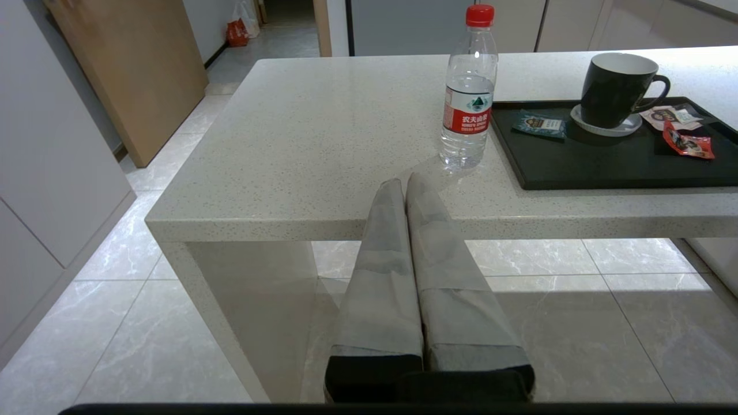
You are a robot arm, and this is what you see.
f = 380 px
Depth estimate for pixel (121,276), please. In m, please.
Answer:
1.53 metres, roughly.
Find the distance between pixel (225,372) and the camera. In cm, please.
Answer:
123 centimetres.
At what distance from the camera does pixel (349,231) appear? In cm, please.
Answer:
Its depth is about 48 centimetres.
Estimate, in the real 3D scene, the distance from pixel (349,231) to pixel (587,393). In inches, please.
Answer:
The distance is about 43 inches.
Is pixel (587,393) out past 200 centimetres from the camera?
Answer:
no
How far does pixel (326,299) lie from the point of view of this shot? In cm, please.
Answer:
Its depth is about 142 centimetres.
